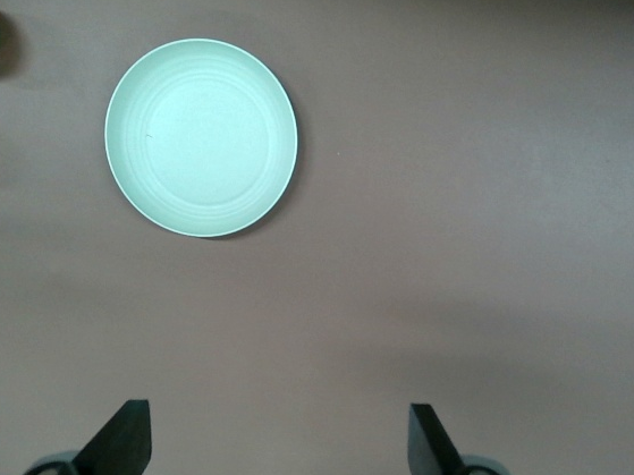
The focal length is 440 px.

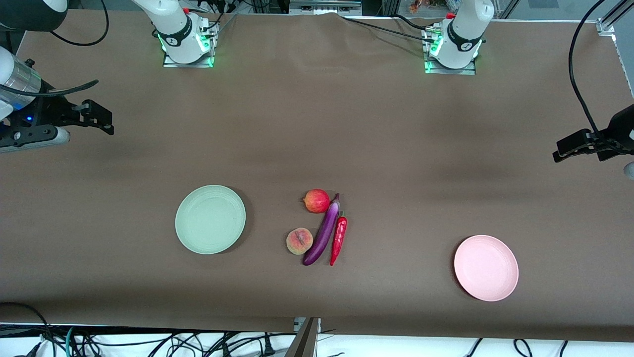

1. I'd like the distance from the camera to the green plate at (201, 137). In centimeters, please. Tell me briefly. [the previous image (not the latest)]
53.8 centimetres or so.
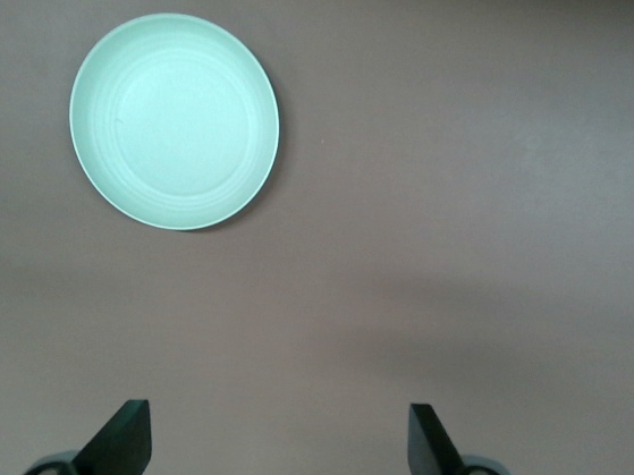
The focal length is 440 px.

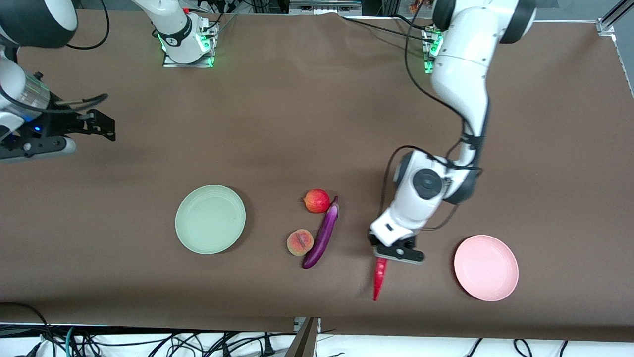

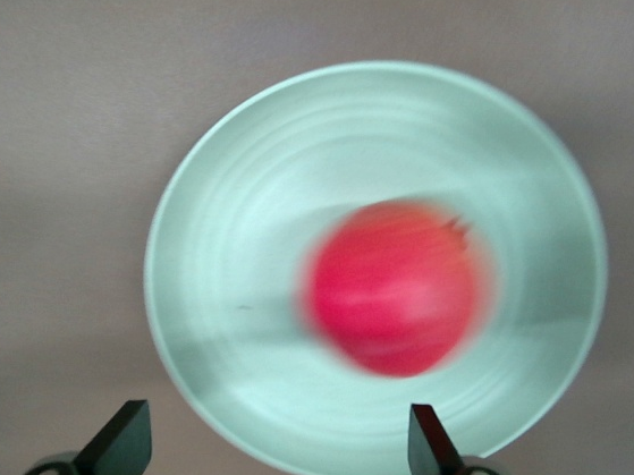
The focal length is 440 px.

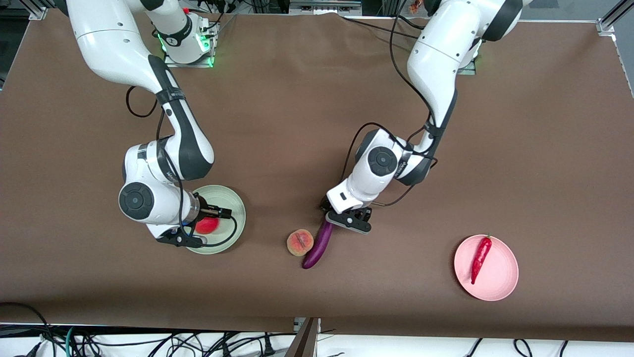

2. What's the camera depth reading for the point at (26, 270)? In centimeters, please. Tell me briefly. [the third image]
Roughly 52.5 centimetres from the viewpoint.
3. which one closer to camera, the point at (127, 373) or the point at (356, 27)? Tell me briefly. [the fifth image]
That would be the point at (356, 27).
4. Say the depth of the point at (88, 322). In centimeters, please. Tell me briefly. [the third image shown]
Approximately 53.8 centimetres.
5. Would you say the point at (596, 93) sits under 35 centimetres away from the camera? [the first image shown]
no
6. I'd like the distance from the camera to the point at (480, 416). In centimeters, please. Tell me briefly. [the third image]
That's 56.8 centimetres.
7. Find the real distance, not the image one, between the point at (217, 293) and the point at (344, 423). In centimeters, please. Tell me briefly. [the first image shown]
Best guess: 24.4 centimetres.
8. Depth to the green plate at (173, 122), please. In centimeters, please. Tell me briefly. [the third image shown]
50.0 centimetres or so.
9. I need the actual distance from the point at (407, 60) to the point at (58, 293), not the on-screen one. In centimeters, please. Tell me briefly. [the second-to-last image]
Around 24.1 centimetres, point to point.
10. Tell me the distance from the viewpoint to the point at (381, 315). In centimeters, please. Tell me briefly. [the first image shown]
56.7 centimetres.
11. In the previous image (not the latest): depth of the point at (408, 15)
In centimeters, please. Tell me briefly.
Roughly 21.5 centimetres from the viewpoint.
